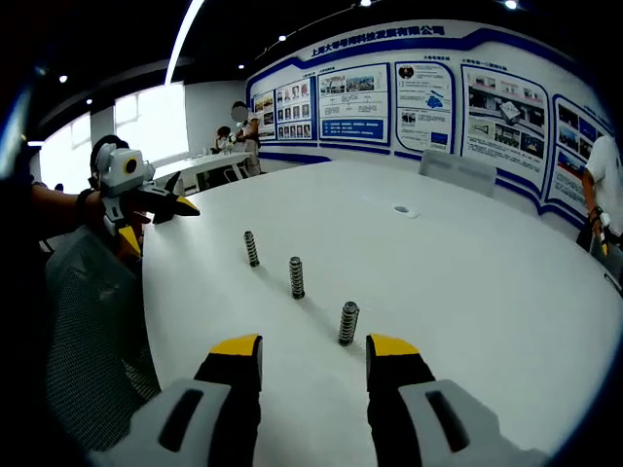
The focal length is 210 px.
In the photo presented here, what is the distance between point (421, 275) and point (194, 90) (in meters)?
5.024

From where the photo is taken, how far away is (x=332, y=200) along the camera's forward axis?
578 millimetres

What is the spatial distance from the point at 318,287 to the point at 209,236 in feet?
0.925

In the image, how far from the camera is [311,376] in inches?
6.58

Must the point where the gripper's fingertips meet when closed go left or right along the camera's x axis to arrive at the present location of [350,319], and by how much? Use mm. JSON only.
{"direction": "right", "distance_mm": 29}

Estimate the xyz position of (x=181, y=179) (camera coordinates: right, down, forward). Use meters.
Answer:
(-1.660, -0.753, 2.086)

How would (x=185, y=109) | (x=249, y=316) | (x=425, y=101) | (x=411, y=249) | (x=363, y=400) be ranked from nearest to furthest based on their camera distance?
(x=363, y=400)
(x=249, y=316)
(x=411, y=249)
(x=425, y=101)
(x=185, y=109)

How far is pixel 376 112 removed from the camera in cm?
201.9

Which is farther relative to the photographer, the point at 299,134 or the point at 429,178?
the point at 299,134

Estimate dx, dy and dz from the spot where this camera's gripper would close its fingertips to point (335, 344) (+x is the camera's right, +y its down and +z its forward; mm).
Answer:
(17, 50, 73)

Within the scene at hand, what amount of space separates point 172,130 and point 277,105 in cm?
227.5

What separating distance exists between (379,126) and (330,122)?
794 millimetres

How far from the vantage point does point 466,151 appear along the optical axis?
1.477 metres

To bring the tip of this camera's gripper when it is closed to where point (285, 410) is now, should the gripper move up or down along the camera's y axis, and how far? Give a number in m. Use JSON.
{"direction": "down", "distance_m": 0.089}

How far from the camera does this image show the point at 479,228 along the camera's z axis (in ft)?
1.396

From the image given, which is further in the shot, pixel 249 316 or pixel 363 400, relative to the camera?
pixel 249 316

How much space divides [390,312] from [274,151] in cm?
408.1

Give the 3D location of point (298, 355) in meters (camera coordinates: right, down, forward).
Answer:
(-0.017, 0.119, 0.188)

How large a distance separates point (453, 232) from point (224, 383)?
506 millimetres

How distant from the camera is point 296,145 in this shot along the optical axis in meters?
3.272

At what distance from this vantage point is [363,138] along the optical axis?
2320 mm

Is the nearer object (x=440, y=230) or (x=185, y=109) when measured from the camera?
(x=440, y=230)

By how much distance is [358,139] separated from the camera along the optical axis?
7.786 feet

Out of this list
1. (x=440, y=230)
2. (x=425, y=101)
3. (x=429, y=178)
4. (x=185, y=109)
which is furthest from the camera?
(x=185, y=109)

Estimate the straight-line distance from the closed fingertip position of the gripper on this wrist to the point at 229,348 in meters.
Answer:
0.062

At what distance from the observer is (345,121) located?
2.389 m

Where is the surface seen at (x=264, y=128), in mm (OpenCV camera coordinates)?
(-1059, -2312, 3741)
